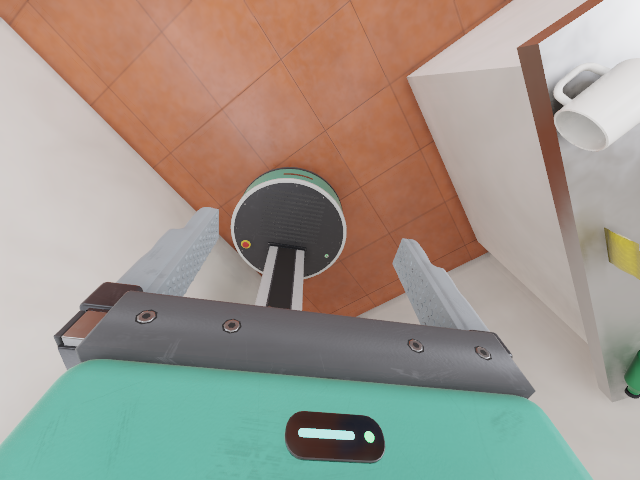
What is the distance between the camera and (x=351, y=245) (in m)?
1.688

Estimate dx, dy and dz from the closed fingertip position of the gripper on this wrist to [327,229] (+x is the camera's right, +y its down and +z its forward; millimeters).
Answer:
(42, -51, 1156)

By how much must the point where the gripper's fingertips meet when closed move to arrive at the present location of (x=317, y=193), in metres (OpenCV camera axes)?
(-0.006, -0.213, 1.061)

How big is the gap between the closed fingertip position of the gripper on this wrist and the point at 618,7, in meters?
0.592

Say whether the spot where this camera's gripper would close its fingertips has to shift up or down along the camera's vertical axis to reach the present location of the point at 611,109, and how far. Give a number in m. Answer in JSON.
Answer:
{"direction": "up", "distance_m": 0.183}

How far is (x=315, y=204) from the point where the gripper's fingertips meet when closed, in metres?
1.101

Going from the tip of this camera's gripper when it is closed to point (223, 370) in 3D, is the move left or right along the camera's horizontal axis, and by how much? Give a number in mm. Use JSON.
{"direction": "left", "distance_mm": 16}

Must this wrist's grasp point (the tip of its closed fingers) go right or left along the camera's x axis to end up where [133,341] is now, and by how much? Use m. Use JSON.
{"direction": "left", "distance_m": 0.037}

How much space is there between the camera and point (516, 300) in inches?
55.70

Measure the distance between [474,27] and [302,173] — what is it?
97.2 cm

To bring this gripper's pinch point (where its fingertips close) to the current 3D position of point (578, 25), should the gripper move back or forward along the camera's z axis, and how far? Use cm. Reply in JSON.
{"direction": "forward", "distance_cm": 22.9}

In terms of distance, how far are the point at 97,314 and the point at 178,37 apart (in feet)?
4.889

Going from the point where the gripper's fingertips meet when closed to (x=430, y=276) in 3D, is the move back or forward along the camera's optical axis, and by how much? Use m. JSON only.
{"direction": "back", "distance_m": 0.032}

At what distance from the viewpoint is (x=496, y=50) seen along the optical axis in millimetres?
738

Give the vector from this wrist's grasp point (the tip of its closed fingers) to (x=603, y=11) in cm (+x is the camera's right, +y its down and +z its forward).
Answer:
(41.6, -33.0, 22.2)

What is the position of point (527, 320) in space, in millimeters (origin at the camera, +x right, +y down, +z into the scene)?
(1024, 397, 1314)

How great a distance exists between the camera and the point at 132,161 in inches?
51.65

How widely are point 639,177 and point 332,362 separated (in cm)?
77.6

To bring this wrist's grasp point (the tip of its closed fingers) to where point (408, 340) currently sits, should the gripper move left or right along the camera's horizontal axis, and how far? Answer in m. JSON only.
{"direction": "right", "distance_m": 0.030}

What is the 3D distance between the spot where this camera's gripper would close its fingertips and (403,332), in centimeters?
9.6
